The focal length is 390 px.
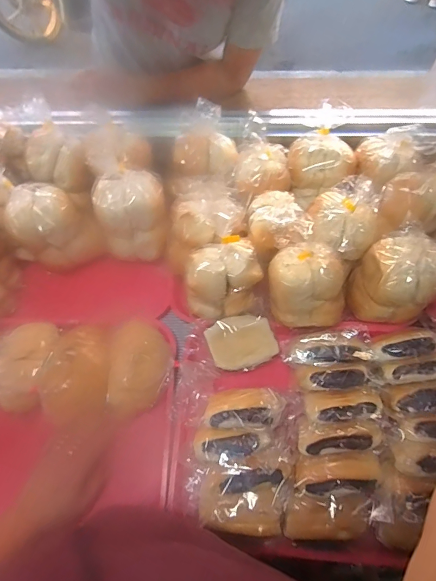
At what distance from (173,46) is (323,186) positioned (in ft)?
1.262

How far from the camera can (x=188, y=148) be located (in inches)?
24.50

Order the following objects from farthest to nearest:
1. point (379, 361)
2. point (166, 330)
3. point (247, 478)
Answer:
point (166, 330) > point (379, 361) > point (247, 478)

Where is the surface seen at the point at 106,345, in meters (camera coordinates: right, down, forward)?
(-0.156, 0.077, 0.552)

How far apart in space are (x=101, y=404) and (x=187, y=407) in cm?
11.7

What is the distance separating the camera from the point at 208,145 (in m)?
0.619

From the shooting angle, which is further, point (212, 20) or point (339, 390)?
point (212, 20)

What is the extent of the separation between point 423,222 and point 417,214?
0.024 metres

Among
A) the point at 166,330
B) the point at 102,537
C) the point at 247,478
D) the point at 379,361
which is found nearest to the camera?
the point at 102,537

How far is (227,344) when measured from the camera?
0.579 meters

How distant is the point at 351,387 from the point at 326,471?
110 millimetres

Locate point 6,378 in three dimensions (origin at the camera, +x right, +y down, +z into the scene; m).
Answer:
(-0.292, 0.122, 0.545)

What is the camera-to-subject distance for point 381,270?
1.705 feet

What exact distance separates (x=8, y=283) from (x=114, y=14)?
497 mm

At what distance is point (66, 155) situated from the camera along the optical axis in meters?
0.620

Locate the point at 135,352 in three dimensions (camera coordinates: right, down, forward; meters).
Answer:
(-0.113, 0.085, 0.537)

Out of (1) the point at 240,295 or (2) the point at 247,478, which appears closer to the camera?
(2) the point at 247,478

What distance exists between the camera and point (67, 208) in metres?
0.591

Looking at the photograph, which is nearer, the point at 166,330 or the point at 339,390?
the point at 339,390

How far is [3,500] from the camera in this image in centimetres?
55.3

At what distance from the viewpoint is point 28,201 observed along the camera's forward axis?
573 millimetres

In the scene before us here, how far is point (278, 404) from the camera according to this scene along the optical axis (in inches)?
19.89

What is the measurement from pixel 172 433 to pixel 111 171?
389mm
